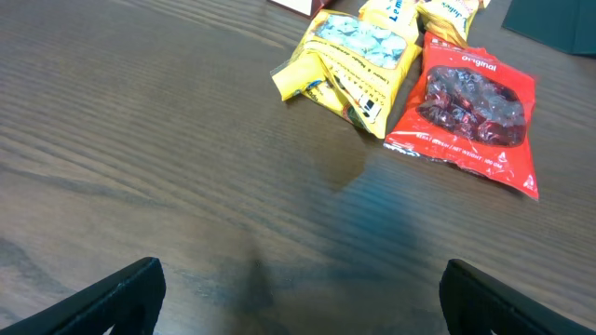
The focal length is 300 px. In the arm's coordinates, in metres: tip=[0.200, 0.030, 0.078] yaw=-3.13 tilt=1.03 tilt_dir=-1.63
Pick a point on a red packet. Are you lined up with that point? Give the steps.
Red packet: at (462, 126)
Spot straight below the gripper: (279, 311)
Gap right in the picture ≈ 0.130 m
Gap up in the picture ≈ 0.126 m
Picture right, in the arm's axes = (cos(yaw), sin(yaw)) = (cos(-3.13), sin(-3.13)) = (-1.000, -0.012)
Picture up, in the arm's axes = (-sin(yaw), cos(yaw)) = (0.012, -1.000)
Move = gap right · picture right + gap up · picture up = 0.130 · (-1.000, -0.012) + 0.126 · (0.012, -1.000) = (-0.128, -0.128) m
Goal = tip + move = (0.200, 0.030) + (-0.128, -0.128) = (0.072, -0.098) m
Distance to move = √((-0.128)² + (-0.128)²) = 0.181 m
Lined up (within 0.02 m)? 0.181 ≥ 0.02, so no
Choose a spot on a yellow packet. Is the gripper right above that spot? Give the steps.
Yellow packet: at (360, 52)
Spot straight below the gripper: (279, 311)
Gap right in the picture ≈ 0.056 m
Gap up in the picture ≈ 0.192 m
Picture right, in the arm's axes = (cos(yaw), sin(yaw)) = (cos(-3.13), sin(-3.13)) = (-1.000, -0.012)
Picture up, in the arm's axes = (-sin(yaw), cos(yaw)) = (0.012, -1.000)
Move = gap right · picture right + gap up · picture up = 0.056 · (-1.000, -0.012) + 0.192 · (0.012, -1.000) = (-0.054, -0.193) m
Goal = tip + move = (0.200, 0.030) + (-0.054, -0.193) = (0.146, -0.163) m
Distance to move = √((-0.054)² + (-0.193)²) = 0.200 m
Lined up (within 0.02 m)? 0.200 ≥ 0.02, so no
